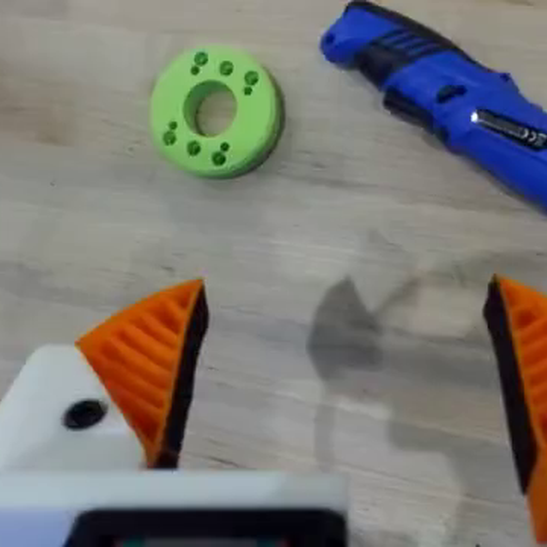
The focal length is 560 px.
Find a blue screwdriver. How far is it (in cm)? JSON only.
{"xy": [456, 98], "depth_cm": 32.6}
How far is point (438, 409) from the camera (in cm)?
36.4
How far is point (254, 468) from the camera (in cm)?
38.4
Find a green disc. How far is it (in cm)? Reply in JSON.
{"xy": [210, 69], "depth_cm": 37.2}
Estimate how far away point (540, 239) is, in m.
0.36
